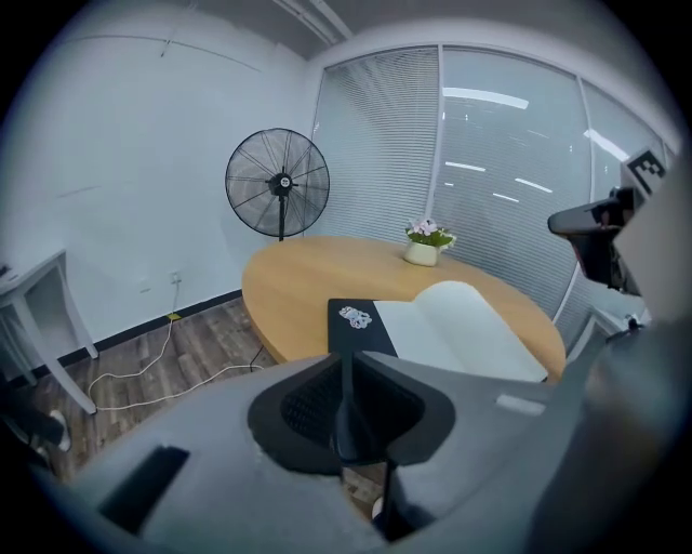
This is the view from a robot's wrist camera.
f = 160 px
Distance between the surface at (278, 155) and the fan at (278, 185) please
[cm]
22 cm.

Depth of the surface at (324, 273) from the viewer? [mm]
371 mm.

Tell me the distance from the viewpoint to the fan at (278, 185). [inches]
40 in.

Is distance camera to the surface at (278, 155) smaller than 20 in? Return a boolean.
False

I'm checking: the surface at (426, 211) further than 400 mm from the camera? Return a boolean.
True

